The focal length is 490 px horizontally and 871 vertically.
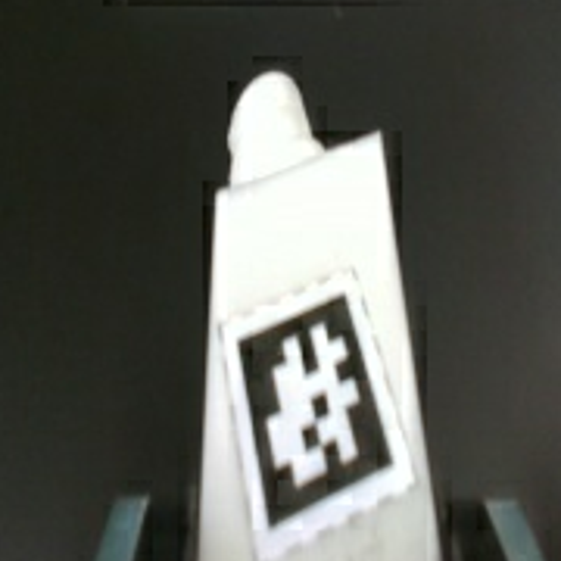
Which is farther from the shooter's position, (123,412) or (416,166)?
(416,166)

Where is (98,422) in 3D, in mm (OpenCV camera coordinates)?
(-66, 29, 180)

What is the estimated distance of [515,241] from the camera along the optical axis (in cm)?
18.9

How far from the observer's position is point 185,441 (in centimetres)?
17.6

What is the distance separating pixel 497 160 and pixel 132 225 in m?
0.15

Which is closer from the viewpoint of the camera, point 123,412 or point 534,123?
point 123,412

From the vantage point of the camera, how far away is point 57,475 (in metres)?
0.17

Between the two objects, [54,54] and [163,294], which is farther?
[54,54]

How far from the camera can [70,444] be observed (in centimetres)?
17.8

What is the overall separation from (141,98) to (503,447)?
167mm

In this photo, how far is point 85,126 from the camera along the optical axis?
0.22m

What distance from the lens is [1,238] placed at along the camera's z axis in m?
0.20

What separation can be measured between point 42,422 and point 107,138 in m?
0.07

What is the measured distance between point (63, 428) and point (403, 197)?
0.14m

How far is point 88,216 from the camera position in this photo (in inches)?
8.06

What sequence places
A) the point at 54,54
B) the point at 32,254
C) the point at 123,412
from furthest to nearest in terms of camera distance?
the point at 54,54, the point at 32,254, the point at 123,412

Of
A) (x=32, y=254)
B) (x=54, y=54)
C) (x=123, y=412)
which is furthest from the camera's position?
(x=54, y=54)

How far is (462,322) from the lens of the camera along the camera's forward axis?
0.595 feet

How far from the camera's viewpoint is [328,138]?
0.21m

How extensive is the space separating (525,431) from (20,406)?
181 mm

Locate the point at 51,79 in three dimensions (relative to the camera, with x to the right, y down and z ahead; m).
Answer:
(-0.105, -0.052, 0.227)

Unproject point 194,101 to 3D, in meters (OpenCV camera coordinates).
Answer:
(-0.038, -0.045, 0.218)

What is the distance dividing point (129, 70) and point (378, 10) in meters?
0.12
